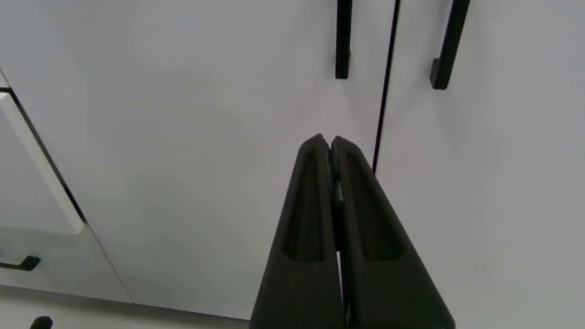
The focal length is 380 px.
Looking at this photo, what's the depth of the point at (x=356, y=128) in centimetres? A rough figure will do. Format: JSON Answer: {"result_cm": 37}
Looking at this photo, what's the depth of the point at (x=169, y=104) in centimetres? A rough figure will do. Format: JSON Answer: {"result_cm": 38}
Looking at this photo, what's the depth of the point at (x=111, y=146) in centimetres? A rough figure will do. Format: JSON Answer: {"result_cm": 44}
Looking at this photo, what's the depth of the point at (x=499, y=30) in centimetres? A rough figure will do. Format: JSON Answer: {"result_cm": 29}
